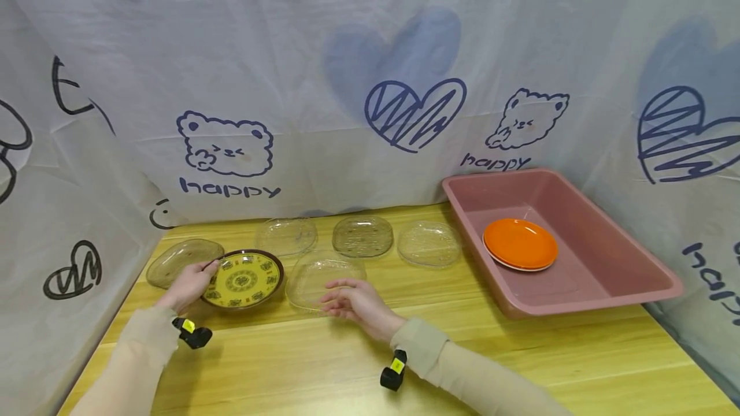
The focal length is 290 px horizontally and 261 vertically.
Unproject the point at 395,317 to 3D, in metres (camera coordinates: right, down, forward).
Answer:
(0.033, 0.176, 0.421)

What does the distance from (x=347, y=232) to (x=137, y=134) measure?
46.8 cm

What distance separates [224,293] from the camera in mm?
531

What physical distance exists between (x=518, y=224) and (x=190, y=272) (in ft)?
2.195

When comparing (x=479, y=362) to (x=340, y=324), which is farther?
(x=340, y=324)

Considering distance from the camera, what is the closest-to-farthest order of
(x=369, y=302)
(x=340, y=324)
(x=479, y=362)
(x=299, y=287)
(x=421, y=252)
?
(x=479, y=362) → (x=369, y=302) → (x=340, y=324) → (x=299, y=287) → (x=421, y=252)

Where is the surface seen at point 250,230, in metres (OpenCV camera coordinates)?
(-0.307, 0.062, 0.732)

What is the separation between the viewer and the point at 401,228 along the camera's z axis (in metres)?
0.713

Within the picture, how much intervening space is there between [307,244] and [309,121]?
32.0 cm

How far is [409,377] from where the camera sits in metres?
0.475

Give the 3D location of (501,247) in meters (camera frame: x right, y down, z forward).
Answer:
(0.288, 0.097, 0.645)

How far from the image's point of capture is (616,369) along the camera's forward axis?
1.561 ft

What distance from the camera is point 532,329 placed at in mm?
523

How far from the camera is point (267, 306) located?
56.7 cm

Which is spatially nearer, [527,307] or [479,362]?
[479,362]

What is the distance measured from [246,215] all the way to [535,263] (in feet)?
2.246

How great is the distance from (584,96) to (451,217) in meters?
0.400

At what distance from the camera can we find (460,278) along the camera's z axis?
0.617m

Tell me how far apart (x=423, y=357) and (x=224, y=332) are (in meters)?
0.362

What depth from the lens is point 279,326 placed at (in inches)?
21.04

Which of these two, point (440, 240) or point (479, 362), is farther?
point (440, 240)

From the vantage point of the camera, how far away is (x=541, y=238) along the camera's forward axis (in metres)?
0.634

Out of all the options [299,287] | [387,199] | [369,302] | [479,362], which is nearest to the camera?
[479,362]
